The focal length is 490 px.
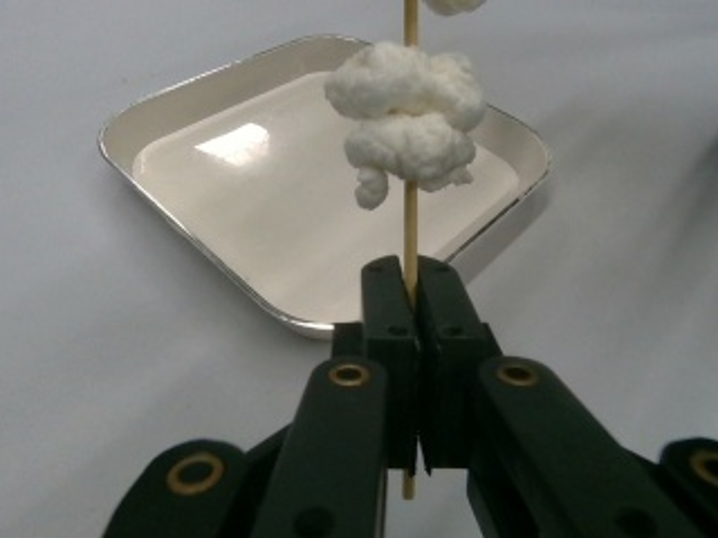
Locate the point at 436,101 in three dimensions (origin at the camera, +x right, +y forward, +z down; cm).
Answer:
(1.7, 10.7, -3.7)

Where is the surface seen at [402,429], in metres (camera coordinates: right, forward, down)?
(0.007, 0.079, 0.026)

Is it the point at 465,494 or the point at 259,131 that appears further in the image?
the point at 259,131

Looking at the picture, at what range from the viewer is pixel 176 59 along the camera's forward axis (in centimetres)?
27.2

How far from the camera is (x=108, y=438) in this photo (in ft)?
0.445

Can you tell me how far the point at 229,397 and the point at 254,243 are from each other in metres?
0.062

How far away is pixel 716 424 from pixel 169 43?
317 mm

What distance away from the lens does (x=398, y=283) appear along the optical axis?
3.75 inches

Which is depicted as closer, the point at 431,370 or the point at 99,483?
the point at 431,370

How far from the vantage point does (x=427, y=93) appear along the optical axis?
10.6cm

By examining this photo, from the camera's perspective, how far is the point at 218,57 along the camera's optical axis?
278 millimetres

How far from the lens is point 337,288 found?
0.574 ft

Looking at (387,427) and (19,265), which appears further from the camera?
(19,265)

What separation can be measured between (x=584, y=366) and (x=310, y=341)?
9.2 centimetres

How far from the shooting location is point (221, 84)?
233 mm

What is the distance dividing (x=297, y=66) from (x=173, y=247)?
13.3 centimetres

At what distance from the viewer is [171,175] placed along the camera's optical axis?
20.5 cm
